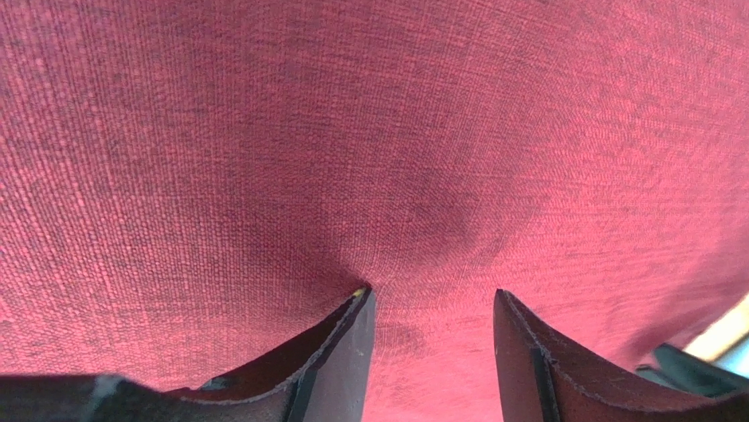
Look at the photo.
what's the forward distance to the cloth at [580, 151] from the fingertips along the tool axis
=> 3.9 centimeters
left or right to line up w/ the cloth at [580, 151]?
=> right
